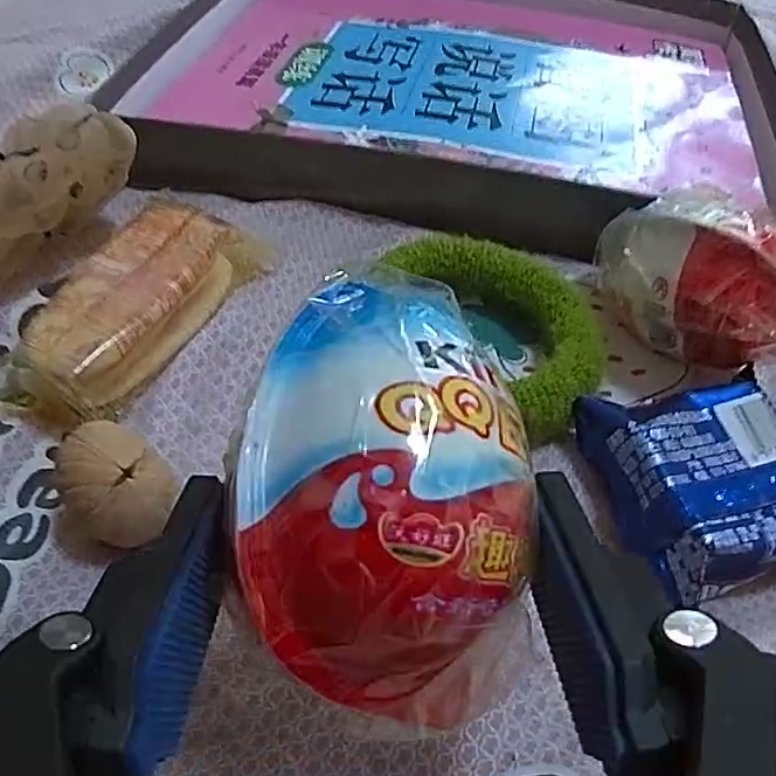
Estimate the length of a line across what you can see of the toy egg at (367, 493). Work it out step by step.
Physical span ≈ 4.4 cm
Opposite edges: (235, 468), (534, 525)
Span in the image = sqrt((534 - 235)^2 + (525 - 468)^2) = 304 px
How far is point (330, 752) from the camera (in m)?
0.131
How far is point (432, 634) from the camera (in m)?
0.090
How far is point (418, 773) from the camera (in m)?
0.128
